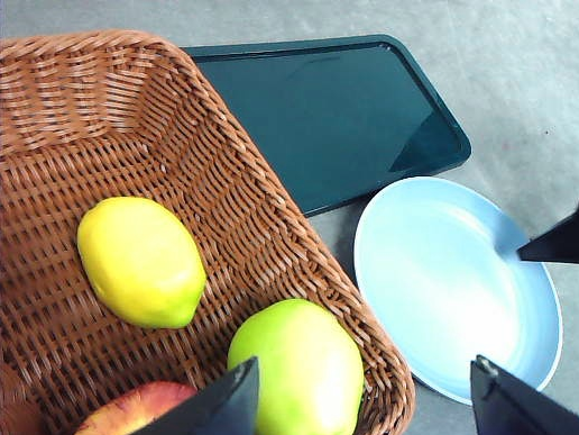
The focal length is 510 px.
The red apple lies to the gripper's left.
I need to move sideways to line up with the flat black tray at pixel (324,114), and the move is 1.5 inches to the left.
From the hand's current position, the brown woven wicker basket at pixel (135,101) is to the left.
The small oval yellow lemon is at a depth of 10.0 inches.
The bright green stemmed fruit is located 5.1 inches from the end effector's fingertips.
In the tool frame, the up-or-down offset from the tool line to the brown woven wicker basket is 2.2 inches up.
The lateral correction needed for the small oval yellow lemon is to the left.
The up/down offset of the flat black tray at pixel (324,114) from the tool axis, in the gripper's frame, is 1.7 inches up.
